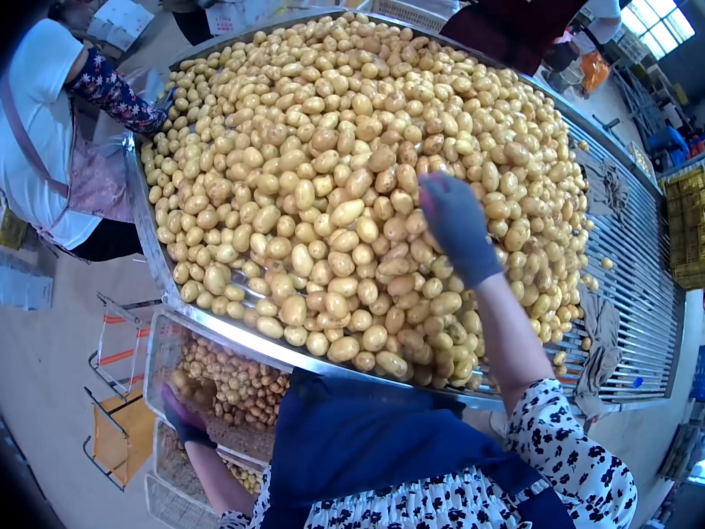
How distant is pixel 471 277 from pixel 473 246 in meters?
0.039

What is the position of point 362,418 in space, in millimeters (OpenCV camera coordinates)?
(9, 178, 279)

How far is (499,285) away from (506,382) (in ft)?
0.449

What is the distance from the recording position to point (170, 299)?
459mm

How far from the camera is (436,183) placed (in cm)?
34.0

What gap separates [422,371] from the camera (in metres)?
0.484

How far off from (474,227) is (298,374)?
400 mm

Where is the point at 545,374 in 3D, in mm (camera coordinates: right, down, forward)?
(243, 144, 262)

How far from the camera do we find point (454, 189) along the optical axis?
33.6cm

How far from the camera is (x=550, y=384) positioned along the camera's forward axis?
246mm

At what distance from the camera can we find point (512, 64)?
58.6 centimetres

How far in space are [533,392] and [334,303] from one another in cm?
32.6

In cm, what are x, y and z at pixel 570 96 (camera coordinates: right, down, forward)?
(236.7, -186.2, 181.6)

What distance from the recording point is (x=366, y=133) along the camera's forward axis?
457 mm

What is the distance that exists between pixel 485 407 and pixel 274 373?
0.703m

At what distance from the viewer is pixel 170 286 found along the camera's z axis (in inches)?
18.27

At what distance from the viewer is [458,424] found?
10.00 inches
